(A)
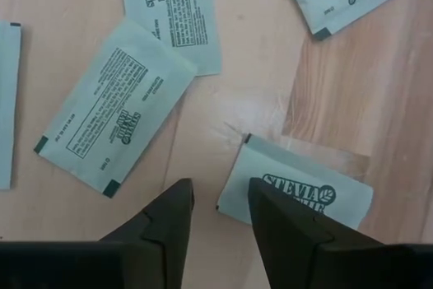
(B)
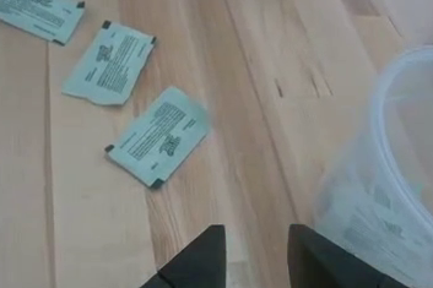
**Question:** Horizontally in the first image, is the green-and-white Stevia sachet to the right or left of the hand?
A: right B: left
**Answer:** A: right

